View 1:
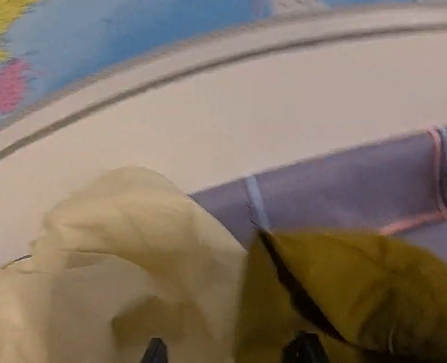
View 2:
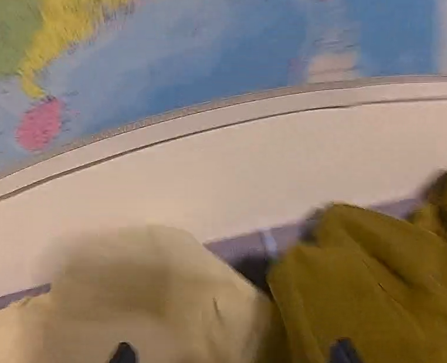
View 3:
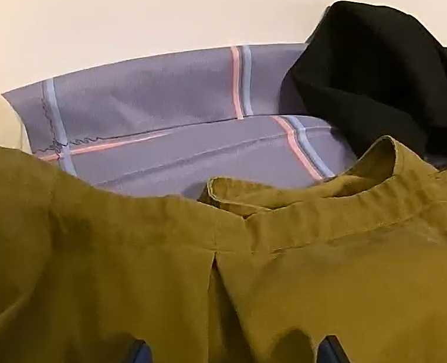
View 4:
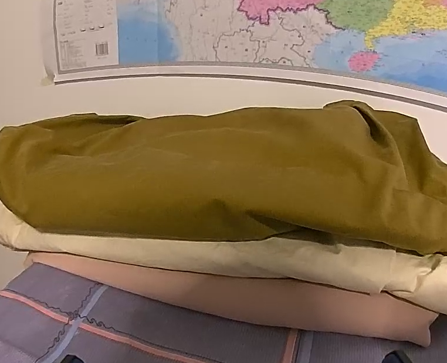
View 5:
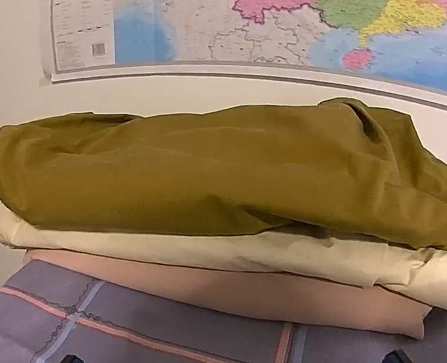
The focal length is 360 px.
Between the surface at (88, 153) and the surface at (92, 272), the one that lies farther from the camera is the surface at (88, 153).
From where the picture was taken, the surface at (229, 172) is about 241 mm away.
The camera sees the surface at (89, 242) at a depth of 270 mm.
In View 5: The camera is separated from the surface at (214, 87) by 474 mm.
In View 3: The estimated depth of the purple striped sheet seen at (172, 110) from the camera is 290 mm.
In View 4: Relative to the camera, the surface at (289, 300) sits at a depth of 229 mm.
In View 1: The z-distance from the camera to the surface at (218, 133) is 233 mm.
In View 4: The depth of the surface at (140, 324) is 236 mm.
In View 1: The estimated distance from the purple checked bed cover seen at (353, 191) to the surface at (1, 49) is 248 mm.
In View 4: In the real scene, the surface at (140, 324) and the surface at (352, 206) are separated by 163 mm, point to point.
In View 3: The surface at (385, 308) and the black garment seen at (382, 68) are 233 mm apart.
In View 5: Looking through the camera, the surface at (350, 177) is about 227 mm away.
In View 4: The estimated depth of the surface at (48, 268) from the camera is 290 mm.
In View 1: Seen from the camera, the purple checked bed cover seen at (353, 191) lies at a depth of 255 mm.
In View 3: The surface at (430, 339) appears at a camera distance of 119 mm.
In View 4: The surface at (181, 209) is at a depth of 232 mm.
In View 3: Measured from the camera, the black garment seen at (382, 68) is 288 mm away.
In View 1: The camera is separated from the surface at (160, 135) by 224 mm.
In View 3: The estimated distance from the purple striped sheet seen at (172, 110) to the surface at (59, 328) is 214 mm.
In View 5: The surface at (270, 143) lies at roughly 274 mm from the camera.
